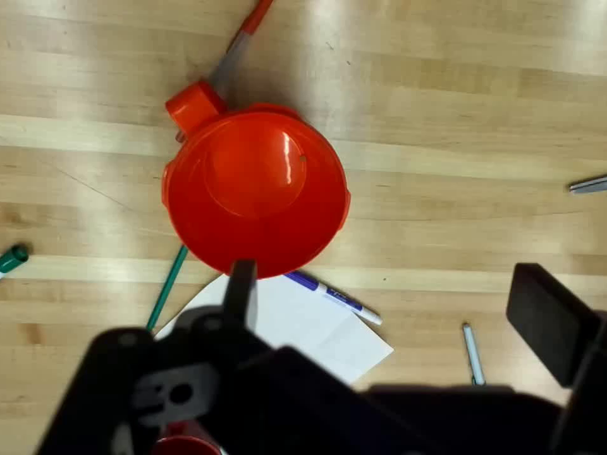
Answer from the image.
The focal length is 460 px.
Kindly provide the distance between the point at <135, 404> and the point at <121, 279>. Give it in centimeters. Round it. approximately 39 cm
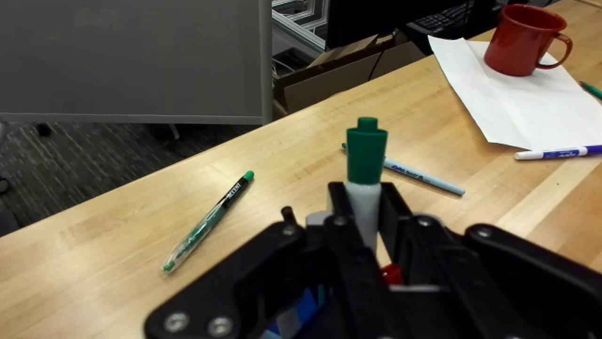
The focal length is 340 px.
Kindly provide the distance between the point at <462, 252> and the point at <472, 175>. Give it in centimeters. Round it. approximately 34 cm
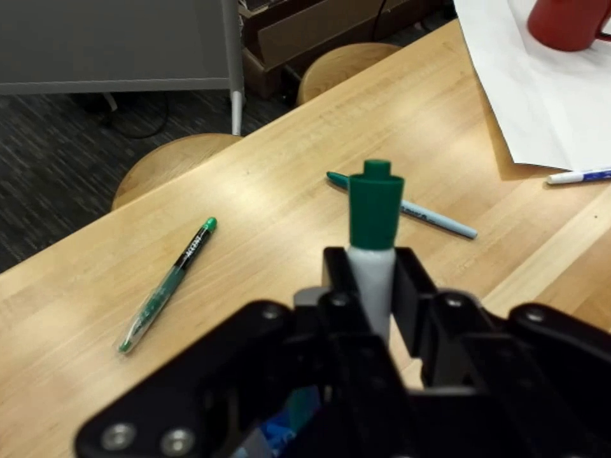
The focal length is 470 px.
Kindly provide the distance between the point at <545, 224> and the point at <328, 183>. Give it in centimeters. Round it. approximately 20 cm
